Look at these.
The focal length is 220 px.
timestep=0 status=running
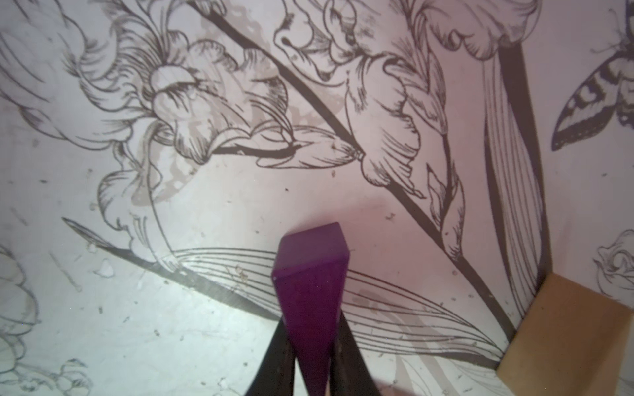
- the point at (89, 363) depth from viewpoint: 10 centimetres
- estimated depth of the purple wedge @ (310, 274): 7 centimetres
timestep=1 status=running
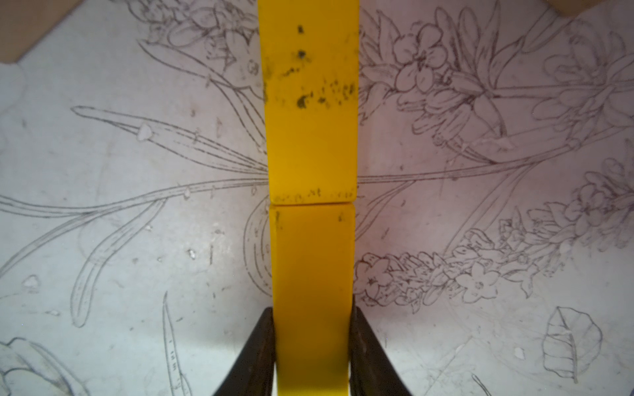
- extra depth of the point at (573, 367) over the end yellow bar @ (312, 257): 4 centimetres
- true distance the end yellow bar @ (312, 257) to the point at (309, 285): 1 centimetre
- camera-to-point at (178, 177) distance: 9 centimetres
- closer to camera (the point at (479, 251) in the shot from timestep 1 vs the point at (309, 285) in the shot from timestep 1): The point at (309, 285) in the shot from timestep 1
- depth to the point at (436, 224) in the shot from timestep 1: 10 centimetres
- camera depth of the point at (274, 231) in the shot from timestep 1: 8 centimetres
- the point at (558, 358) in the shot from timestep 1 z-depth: 12 centimetres
